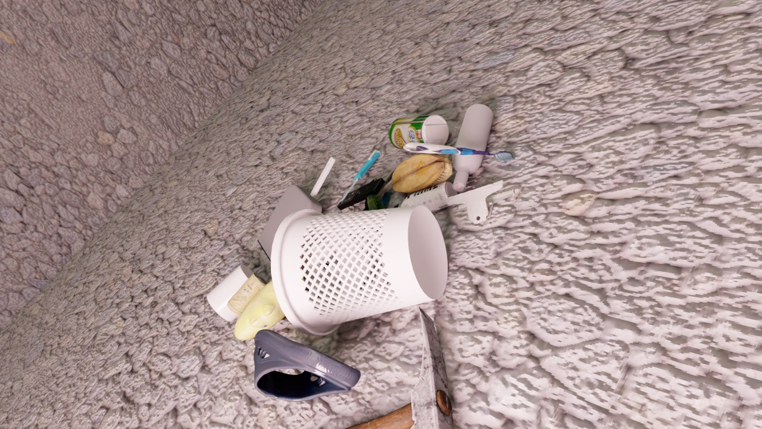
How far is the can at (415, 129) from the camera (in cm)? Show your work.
Opposite edges: (388, 134), (448, 128)
Real span parallel to the image plane ≈ 12.2 cm
Span in the image = √((448 - 388)² + (134 - 128)²) = 60 px
Focal length ≈ 550 px
Depth = focal length · real span / span in the image = 550 · 12.2 / 60 = 111.8 cm
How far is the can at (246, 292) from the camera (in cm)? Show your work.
Opposite edges: (258, 277), (231, 310)
Real span parallel to the image plane ≈ 8.3 cm
Span in the image = √((258 - 231)² + (310 - 277)²) = 43 px
Depth = focal length · real span / span in the image = 550 · 8.3 / 43 = 106.2 cm
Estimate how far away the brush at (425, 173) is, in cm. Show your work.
Opposite edges: (391, 181), (451, 161)
Real span parallel to the image plane ≈ 11.2 cm
Span in the image = √((451 - 391)² + (181 - 161)²) = 63 px
Depth = focal length · real span / span in the image = 550 · 11.2 / 63 = 97.8 cm
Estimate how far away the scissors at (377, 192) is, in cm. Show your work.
Opposite edges: (356, 190), (394, 171)
Real span parallel to the image plane ≈ 8.5 cm
Span in the image = √((394 - 356)² + (190 - 171)²) = 42 px
Depth = focal length · real span / span in the image = 550 · 8.5 / 42 = 111.3 cm
